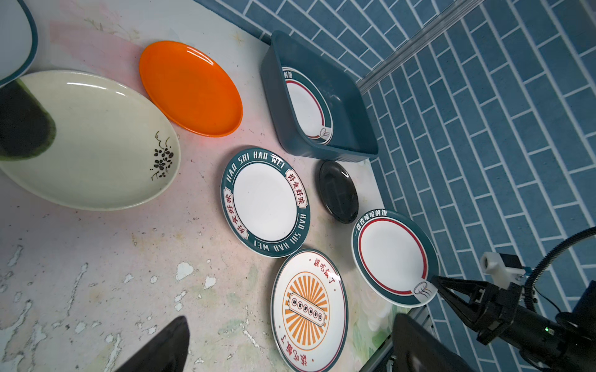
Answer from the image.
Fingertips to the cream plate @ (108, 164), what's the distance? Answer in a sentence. The cream plate @ (108, 164) lies roughly 26.8 centimeters from the fingertips.
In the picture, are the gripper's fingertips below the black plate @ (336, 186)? Yes.
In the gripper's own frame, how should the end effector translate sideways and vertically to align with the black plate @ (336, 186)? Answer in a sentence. The in-plane displacement from the gripper axis to the black plate @ (336, 186) amounts to 12.0 centimeters to the right and 11.1 centimeters down.
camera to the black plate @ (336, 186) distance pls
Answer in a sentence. The estimated depth of the black plate @ (336, 186) from the camera is 51.8 centimeters.
